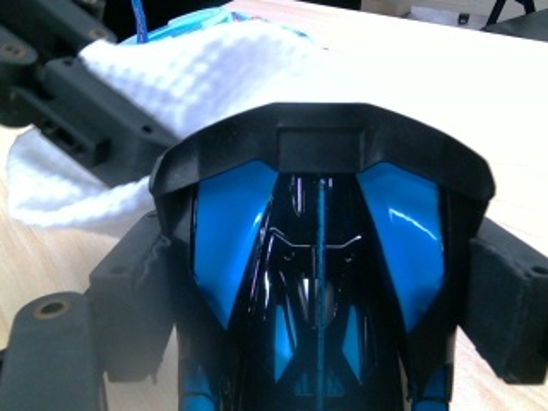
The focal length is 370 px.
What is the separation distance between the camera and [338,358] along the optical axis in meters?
0.076

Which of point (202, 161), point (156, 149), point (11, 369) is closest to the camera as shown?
point (11, 369)

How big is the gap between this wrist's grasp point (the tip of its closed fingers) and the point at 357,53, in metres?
0.345

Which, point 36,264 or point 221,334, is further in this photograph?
point 36,264

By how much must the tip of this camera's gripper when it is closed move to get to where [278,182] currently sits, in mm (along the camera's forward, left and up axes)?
(-38, 8, 11)

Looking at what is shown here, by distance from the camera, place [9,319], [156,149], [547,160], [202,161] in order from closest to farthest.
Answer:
[202,161]
[156,149]
[9,319]
[547,160]

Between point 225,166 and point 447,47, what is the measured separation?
39.3 cm

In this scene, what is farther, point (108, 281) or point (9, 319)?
point (9, 319)

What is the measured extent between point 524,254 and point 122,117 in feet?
0.299

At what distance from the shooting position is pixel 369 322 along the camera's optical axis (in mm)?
76

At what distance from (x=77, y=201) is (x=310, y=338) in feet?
0.235

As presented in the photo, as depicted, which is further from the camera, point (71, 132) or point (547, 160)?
point (547, 160)

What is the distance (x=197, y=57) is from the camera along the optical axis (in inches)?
4.10

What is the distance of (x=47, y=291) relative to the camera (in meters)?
0.240

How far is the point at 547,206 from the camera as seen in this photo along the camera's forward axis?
223 mm

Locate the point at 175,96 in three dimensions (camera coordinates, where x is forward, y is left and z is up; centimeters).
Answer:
(10.4, 2.7, 3.0)

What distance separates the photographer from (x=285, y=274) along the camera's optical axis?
0.076 metres

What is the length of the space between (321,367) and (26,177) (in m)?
0.092

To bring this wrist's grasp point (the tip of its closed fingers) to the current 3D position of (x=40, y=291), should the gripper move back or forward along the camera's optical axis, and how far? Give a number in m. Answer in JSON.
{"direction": "forward", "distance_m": 0.128}

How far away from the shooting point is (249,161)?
71 mm

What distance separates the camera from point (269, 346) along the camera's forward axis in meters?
0.076

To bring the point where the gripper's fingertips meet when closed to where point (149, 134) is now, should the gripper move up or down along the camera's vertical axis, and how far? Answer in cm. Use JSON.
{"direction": "up", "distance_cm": 2.4}

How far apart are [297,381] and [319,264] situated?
0.080ft

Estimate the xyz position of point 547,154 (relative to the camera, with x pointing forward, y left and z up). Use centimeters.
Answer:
(25.3, -18.8, 3.5)

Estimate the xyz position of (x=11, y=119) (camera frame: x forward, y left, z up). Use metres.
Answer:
(0.094, 0.067, 0.022)

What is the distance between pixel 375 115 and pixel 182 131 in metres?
0.058

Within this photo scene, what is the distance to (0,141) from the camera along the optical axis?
39.6cm
